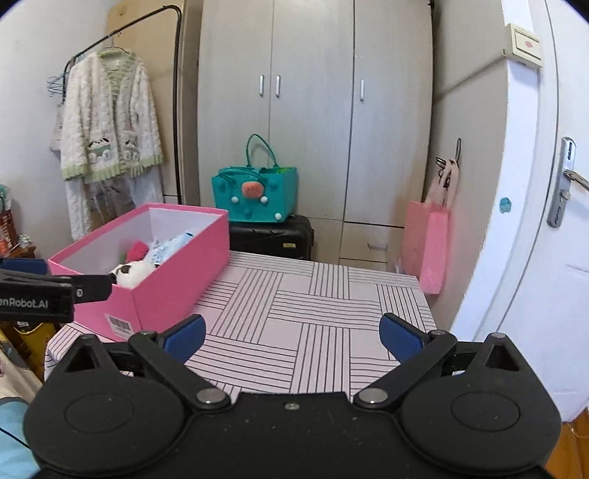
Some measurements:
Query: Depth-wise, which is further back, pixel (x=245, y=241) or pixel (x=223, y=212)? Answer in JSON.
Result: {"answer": "pixel (x=245, y=241)"}
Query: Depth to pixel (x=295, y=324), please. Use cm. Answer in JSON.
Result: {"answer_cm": 40.6}
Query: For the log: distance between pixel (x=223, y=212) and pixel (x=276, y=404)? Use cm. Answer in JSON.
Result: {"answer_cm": 49.5}
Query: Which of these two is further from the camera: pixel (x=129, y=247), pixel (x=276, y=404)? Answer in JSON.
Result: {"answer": "pixel (x=129, y=247)"}
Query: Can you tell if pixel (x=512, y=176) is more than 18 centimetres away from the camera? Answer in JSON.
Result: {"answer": true}
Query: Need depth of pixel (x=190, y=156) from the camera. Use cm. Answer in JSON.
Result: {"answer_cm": 137.0}
